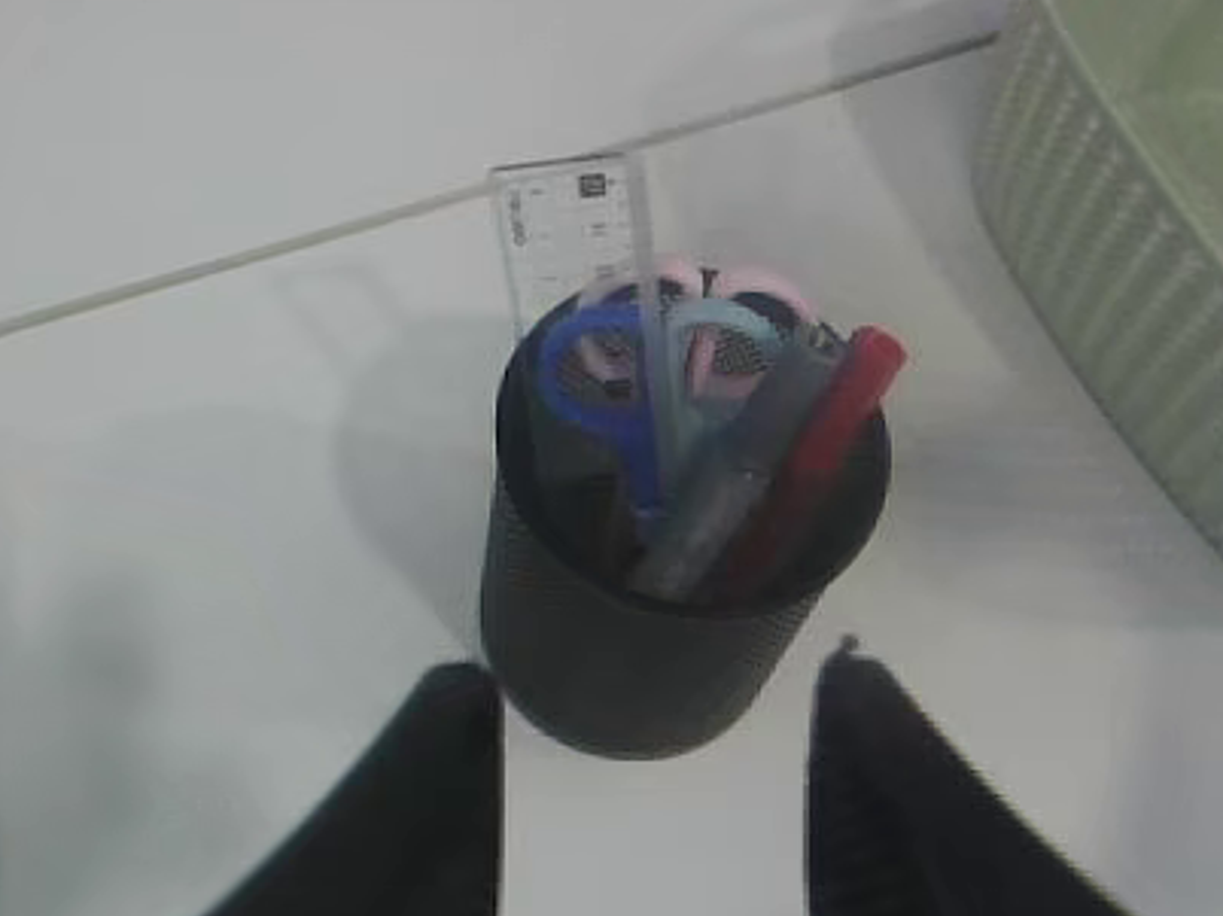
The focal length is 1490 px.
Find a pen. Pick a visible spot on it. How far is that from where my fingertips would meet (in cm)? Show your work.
Where the fingertips would meet: pixel (659, 766), depth ~ 12.0 cm
Pen: pixel (728, 479), depth ~ 31.0 cm
Ahead = object depth - fingertip depth = 31.0 - 12.0 = 19.0 cm
Right of the fingertips ~ 1.8 cm
Down from the fingertips ~ -0.9 cm
Distance = sqrt(ahead**2 + right**2 + down**2) = sqrt(19.0**2 + 1.8**2 + (-0.9)**2) = 19.1 cm
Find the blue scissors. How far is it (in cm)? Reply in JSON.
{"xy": [591, 403], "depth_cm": 30.5}
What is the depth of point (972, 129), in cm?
49.5
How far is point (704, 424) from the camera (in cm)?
31.1
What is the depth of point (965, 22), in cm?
52.0
